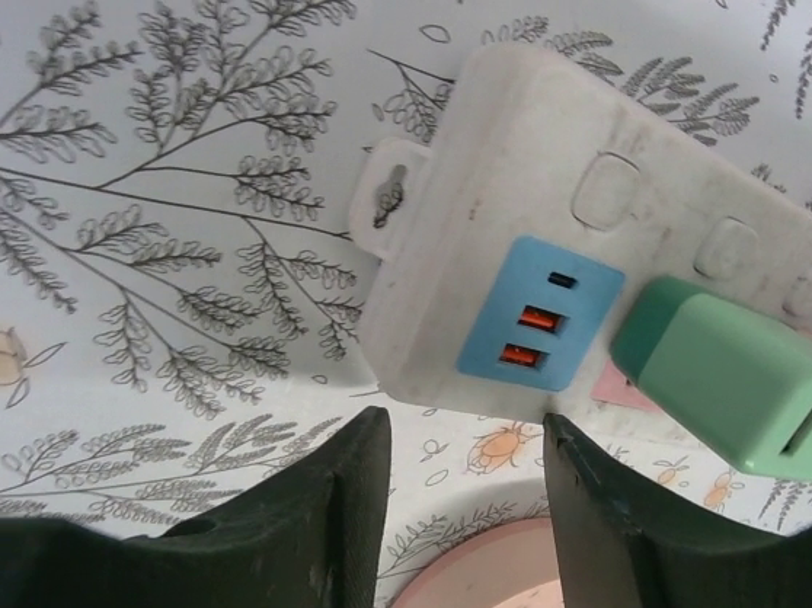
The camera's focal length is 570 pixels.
**Question:** Would a 3 cm advance of the TCP along its approach vector fall short of the power strip at pixel (550, 185)? True or false?
**Answer:** false

**Question:** Figure out the distance from the fingertips to the mint green plug at pixel (771, 400). (Unit: centimetres)
**Answer:** 7.3

**Question:** left/right distance from the fingertips to the power strip at pixel (550, 185)
(Unit: centimetres) Positive means right.
**Answer:** 1.6

